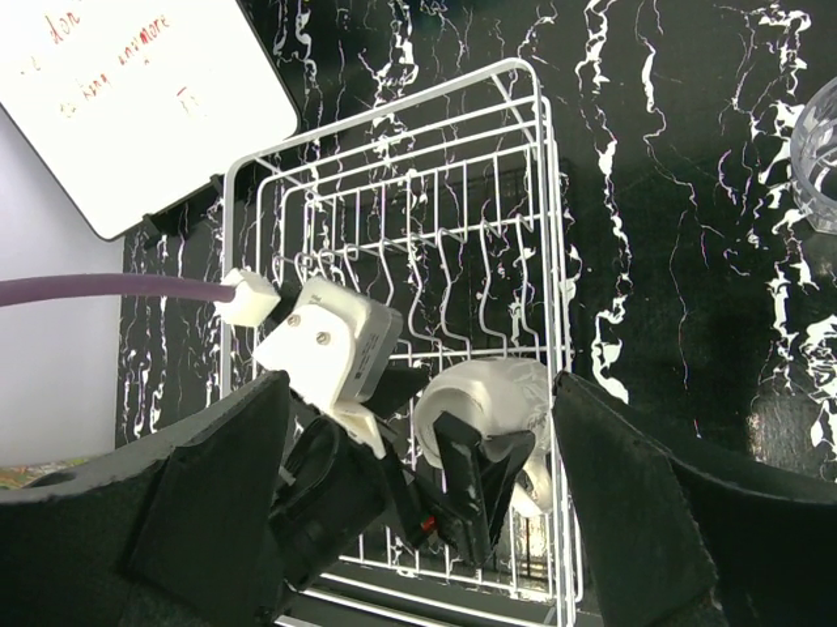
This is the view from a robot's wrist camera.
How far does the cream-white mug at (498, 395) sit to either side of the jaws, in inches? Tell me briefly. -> Something like 1.9 inches to the right.
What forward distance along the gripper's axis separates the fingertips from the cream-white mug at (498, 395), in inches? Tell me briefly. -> Still 3.3 inches.
